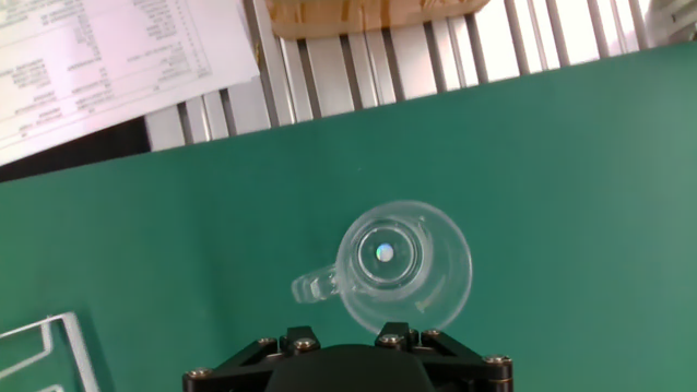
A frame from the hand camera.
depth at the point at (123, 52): 45 cm
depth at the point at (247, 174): 45 cm
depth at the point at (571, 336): 46 cm
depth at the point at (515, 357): 45 cm
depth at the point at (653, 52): 47 cm
